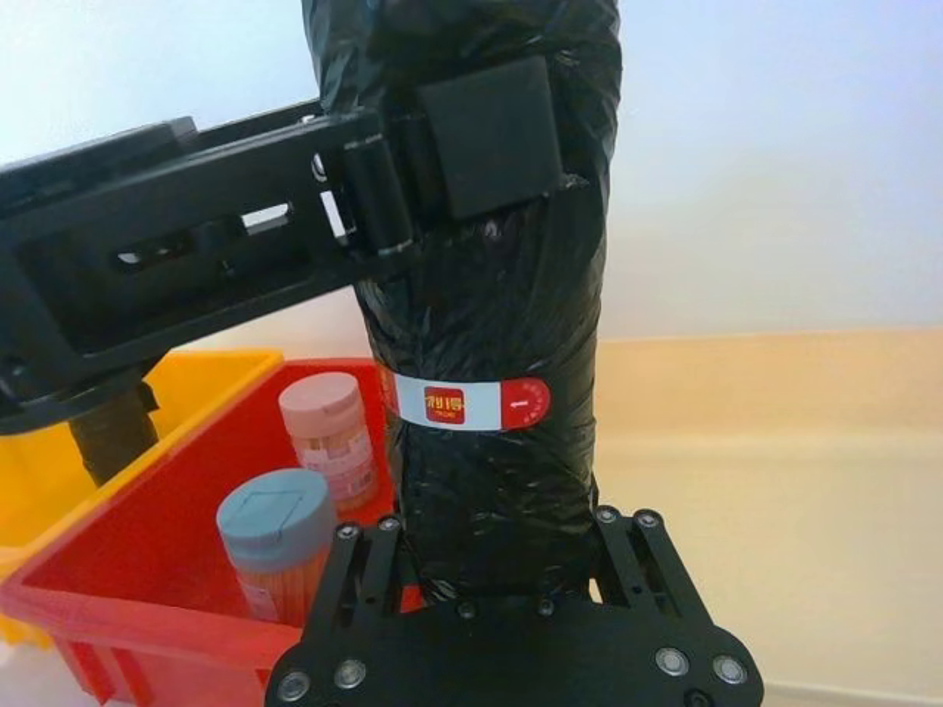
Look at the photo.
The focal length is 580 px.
Q: Hey, how wide's the pink-lidded jar seen at (321,405), in millimetres?
A: 43 millimetres
